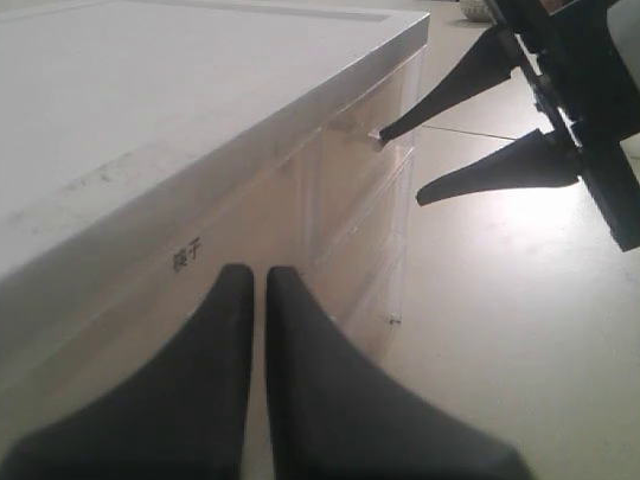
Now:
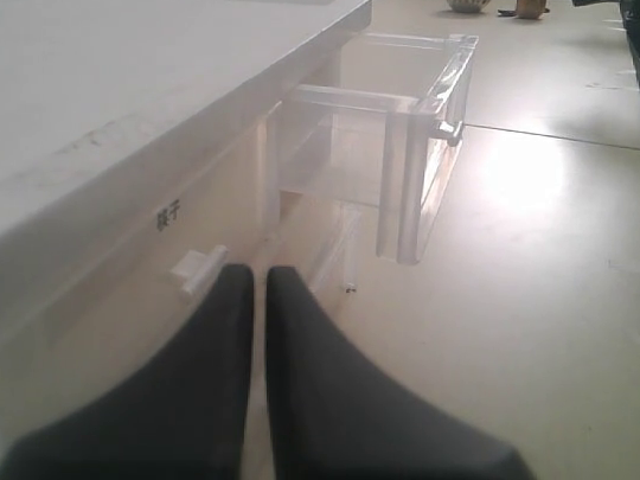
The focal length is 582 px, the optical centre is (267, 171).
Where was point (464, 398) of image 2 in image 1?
[479, 409]
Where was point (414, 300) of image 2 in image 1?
[429, 310]
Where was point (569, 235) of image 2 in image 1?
[585, 247]
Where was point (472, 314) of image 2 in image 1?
[487, 326]
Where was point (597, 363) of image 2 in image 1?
[613, 376]
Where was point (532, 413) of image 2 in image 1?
[548, 425]
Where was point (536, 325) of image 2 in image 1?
[551, 337]
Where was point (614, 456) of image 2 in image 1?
out of view
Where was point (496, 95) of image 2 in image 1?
[511, 105]
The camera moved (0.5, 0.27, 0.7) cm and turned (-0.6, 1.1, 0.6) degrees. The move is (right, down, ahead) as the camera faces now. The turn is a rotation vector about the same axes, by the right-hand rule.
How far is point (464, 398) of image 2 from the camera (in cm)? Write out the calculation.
Same point in image 1: (479, 409)
Lens distortion: small
Corrected for the turn = (479, 409) rotated by (0.6, -1.1, -0.6) degrees = (468, 398)
Parallax in x = 468 - 464 = 4 px, too small to triangulate
Depth: about 38.6 cm
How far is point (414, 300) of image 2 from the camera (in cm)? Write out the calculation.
Same point in image 1: (429, 310)
Lens distortion: small
Corrected for the turn = (429, 310) rotated by (0.6, -1.1, -0.6) degrees = (418, 301)
Parallax in x = 418 - 414 = 4 px, too small to triangulate
Depth: about 48.4 cm
